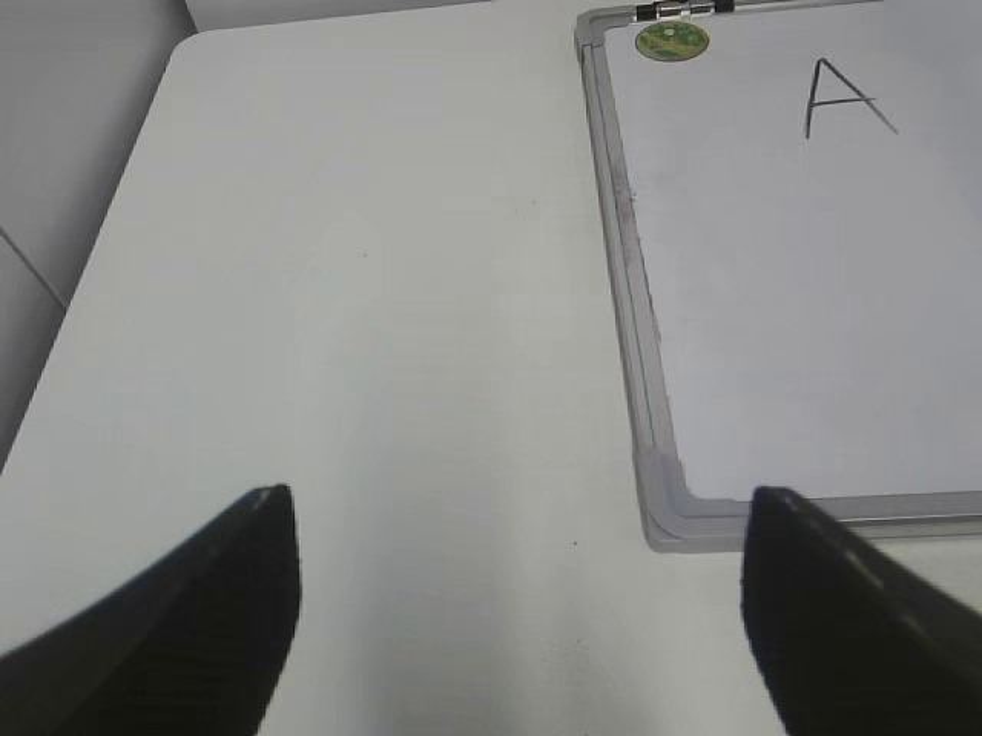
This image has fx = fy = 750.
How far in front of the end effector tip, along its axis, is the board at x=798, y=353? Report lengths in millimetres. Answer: 274 mm
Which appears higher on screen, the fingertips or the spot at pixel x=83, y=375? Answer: The spot at pixel x=83, y=375
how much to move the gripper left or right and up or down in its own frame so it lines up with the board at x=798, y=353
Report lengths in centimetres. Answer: Right 15.8 cm, down 7.3 cm
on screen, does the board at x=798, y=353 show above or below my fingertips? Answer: Above
